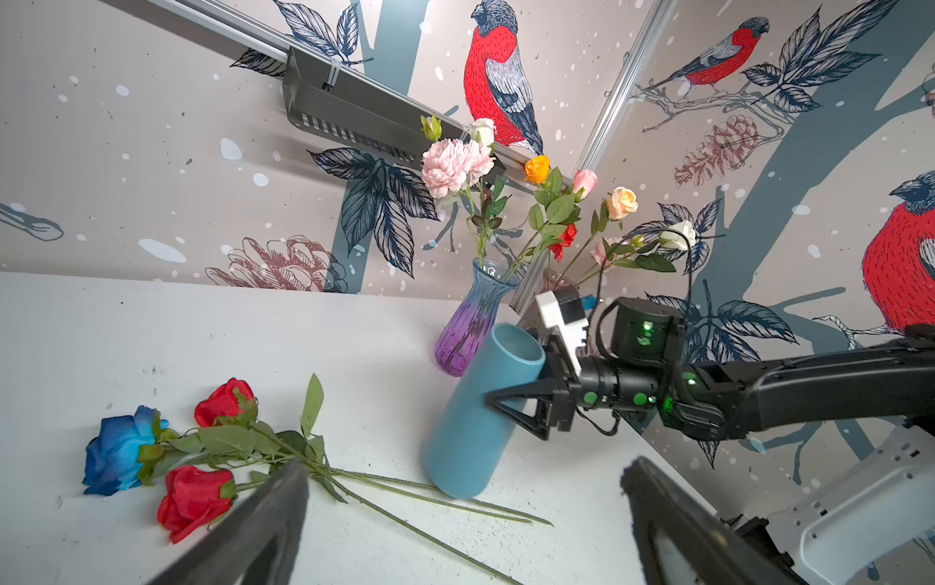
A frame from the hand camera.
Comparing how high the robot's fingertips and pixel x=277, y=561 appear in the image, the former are higher.
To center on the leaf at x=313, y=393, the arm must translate left.
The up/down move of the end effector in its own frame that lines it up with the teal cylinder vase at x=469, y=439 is 25.0 cm down.
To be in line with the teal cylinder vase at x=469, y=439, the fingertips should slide 0.8 cm to the right.
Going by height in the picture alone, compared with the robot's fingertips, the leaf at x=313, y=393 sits higher.
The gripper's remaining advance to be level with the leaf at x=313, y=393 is 25.8 cm.
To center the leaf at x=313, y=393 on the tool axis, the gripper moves 19.0 cm to the left and 21.5 cm down.
